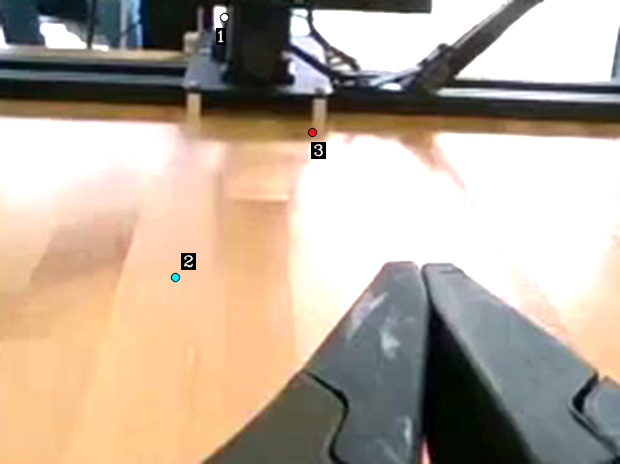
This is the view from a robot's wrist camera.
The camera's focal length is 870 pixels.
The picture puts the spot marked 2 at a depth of 48cm.
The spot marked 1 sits 75cm from the camera.
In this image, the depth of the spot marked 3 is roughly 71cm.
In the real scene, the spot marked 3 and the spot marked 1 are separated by 14cm, point to point.
